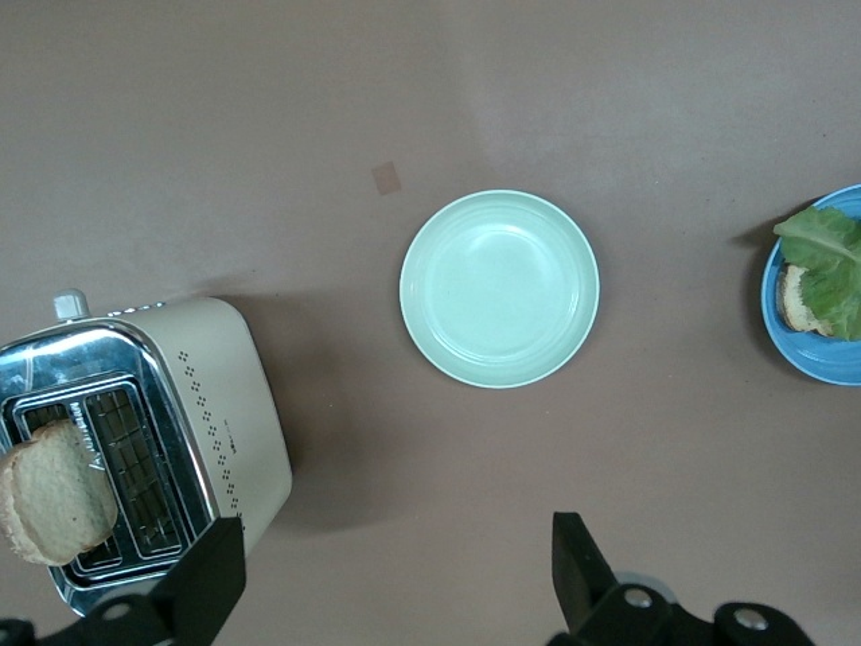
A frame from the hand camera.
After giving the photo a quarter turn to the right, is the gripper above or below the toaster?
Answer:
Below
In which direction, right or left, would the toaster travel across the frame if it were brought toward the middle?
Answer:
Right
